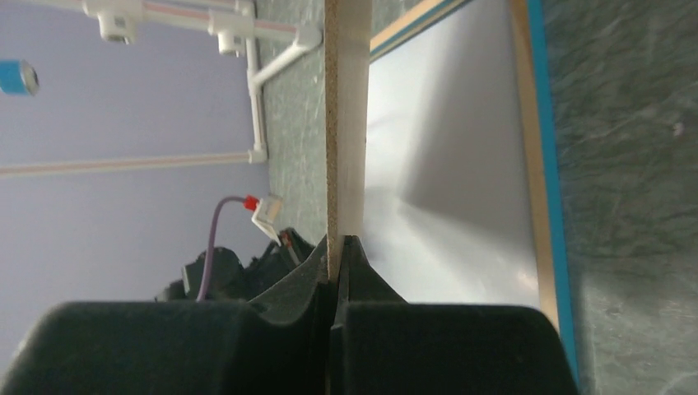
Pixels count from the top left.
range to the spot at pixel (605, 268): 268 millimeters
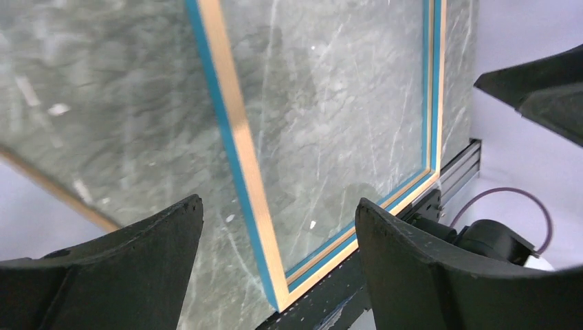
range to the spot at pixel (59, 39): 160 millimeters
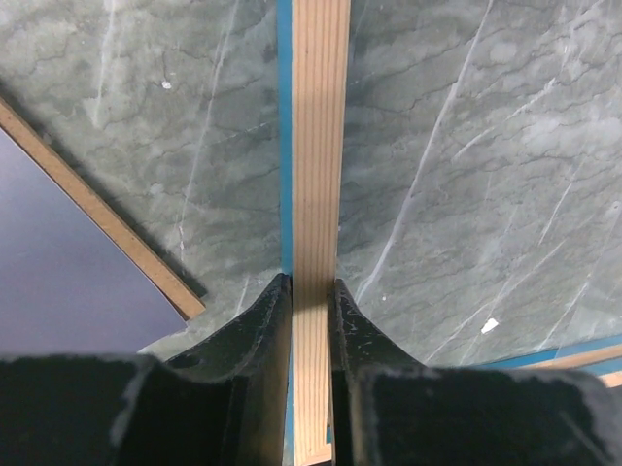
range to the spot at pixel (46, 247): 132 millimeters
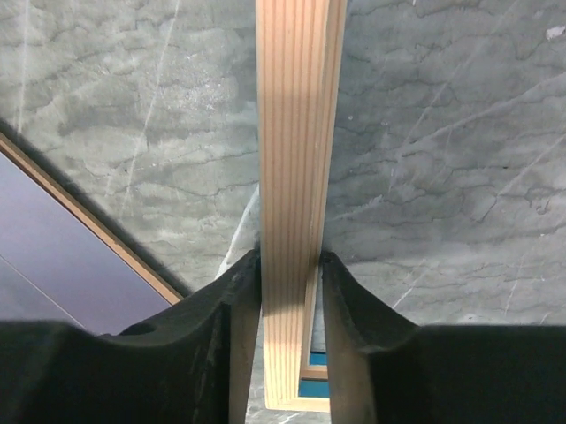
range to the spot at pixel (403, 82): 105 millimeters
